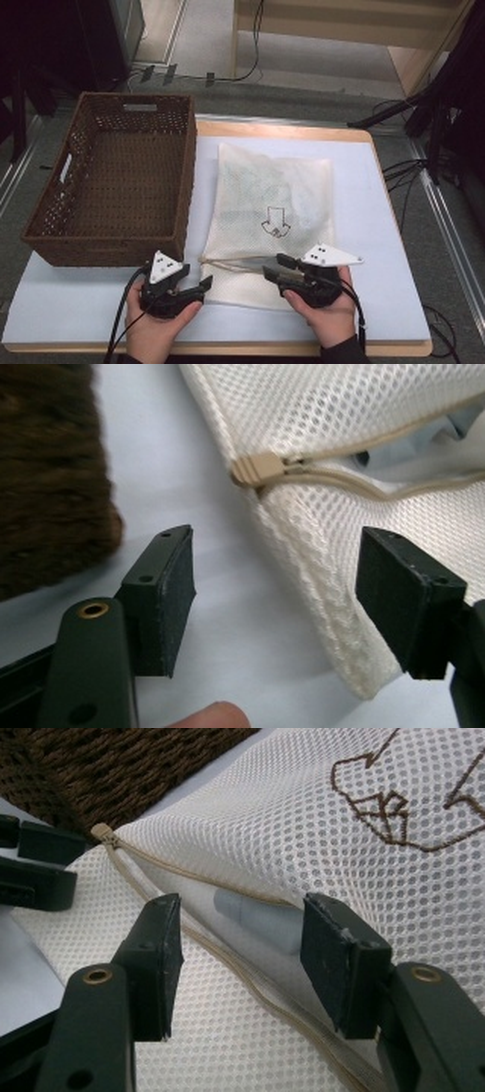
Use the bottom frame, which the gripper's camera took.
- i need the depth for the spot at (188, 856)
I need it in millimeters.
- 170 mm
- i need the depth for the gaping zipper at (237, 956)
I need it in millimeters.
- 165 mm
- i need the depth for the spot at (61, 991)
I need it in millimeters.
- 173 mm
